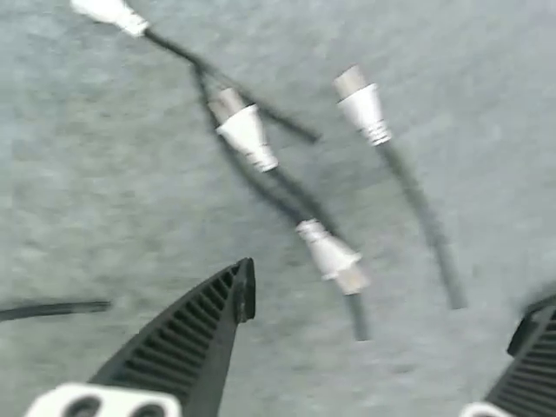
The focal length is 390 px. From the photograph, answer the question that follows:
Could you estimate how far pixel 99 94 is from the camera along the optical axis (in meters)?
0.228

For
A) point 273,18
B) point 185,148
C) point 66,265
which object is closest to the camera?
point 66,265

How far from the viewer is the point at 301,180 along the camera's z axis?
0.252 m

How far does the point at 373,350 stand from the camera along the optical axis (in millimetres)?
245

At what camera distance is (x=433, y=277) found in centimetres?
26.6

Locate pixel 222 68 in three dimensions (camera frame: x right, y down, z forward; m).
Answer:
(-0.040, -0.090, 0.251)

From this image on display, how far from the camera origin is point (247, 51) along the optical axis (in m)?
0.257

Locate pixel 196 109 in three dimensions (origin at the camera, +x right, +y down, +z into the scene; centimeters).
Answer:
(-5.4, -6.1, 24.1)

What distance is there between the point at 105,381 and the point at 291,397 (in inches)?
6.70

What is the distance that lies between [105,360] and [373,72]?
0.812 feet

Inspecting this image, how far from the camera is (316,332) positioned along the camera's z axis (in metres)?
0.237

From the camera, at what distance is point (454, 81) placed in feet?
0.984

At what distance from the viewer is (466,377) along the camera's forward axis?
259mm

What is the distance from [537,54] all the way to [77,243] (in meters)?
0.375

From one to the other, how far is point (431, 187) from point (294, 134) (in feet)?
0.348

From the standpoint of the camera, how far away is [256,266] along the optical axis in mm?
234

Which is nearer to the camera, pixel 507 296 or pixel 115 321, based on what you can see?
pixel 115 321

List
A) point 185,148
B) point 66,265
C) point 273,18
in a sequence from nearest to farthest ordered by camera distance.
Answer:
point 66,265 → point 185,148 → point 273,18

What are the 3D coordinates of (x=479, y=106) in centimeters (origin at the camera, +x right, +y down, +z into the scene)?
(15.0, -7.9, 30.3)

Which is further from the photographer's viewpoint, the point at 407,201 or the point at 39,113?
the point at 407,201

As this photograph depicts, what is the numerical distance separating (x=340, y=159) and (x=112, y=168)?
0.141 meters

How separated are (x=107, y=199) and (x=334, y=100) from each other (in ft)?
0.517

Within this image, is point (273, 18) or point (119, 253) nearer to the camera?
point (119, 253)
